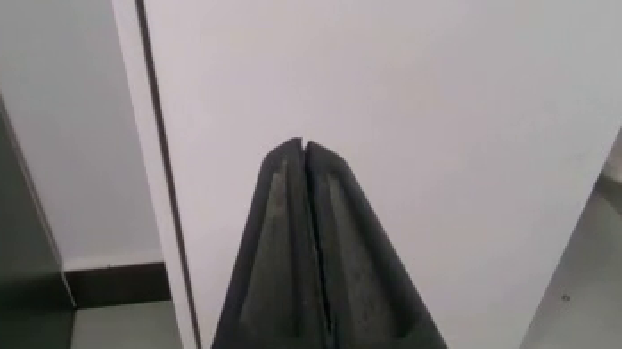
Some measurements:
the point at (549, 187) z distance from camera - 395 millimeters
larger camera distance the point at (113, 43) or the point at (104, 243) - the point at (104, 243)
distance the point at (549, 187) to the point at (107, 202) - 544 millimeters
